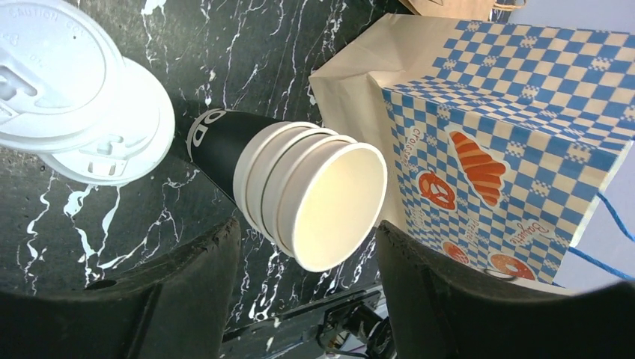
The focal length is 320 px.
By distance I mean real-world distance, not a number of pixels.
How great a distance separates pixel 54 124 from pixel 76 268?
0.138 metres

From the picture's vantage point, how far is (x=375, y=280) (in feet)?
2.324

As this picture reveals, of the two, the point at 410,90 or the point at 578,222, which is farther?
the point at 410,90

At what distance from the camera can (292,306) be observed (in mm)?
508

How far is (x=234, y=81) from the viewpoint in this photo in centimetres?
29.7

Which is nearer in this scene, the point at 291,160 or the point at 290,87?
the point at 291,160

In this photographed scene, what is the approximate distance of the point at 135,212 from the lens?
0.902 feet

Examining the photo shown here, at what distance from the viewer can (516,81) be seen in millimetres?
286

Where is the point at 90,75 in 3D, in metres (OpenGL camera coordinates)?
(-0.129, 0.063, -0.186)

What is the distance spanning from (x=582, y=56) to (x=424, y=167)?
155mm

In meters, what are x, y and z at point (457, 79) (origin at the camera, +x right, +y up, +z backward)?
(0.145, 0.103, -0.320)

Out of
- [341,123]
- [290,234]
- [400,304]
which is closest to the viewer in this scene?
[400,304]

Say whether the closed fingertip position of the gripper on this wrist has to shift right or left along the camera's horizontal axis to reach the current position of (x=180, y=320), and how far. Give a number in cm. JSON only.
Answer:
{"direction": "left", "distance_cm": 3.1}

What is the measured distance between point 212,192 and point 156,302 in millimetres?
264

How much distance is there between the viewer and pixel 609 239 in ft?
2.098

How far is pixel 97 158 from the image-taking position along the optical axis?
20.7 centimetres

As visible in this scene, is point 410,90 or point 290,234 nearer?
point 290,234

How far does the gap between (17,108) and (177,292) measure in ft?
0.540

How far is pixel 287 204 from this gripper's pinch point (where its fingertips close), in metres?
0.034

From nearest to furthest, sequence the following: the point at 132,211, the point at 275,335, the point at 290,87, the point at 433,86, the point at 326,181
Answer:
1. the point at 326,181
2. the point at 132,211
3. the point at 433,86
4. the point at 290,87
5. the point at 275,335

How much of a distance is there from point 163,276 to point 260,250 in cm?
33.8

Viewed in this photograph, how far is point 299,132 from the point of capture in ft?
0.679

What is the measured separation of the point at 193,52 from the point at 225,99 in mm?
49

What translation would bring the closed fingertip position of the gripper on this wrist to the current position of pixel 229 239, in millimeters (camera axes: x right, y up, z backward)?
(-30, -5, 22)

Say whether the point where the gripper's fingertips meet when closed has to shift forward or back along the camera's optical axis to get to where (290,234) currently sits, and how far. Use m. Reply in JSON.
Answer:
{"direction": "forward", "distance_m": 0.031}

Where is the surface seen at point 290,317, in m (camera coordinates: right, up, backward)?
(-0.034, -0.215, -0.515)

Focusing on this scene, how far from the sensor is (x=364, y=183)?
22.3 cm
